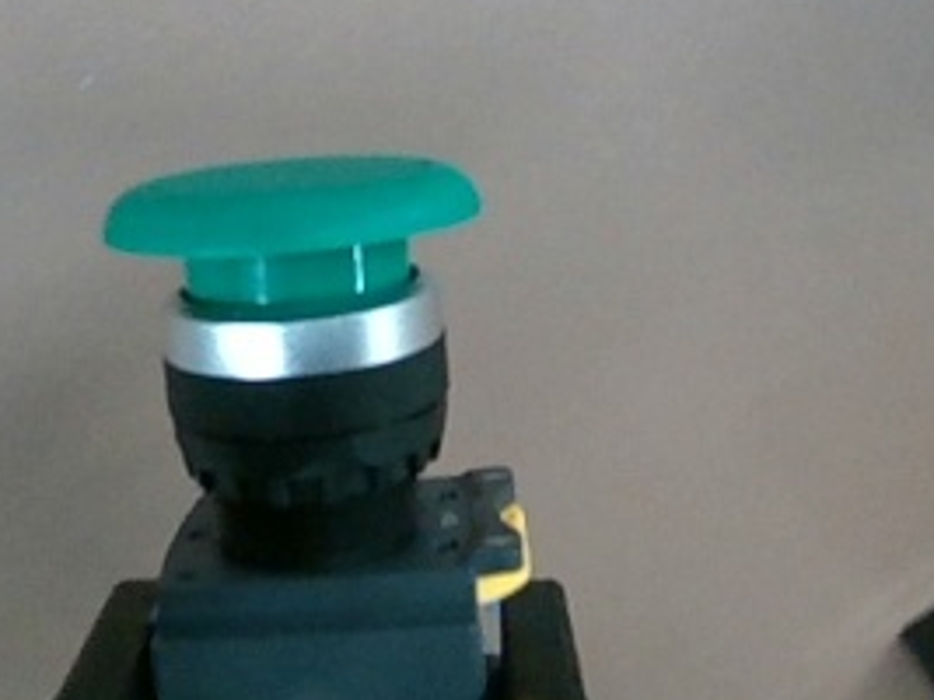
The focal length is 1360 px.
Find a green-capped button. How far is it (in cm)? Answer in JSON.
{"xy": [288, 236], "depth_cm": 12.9}
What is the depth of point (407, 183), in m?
0.136
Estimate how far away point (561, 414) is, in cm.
34.6
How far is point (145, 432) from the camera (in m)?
0.345
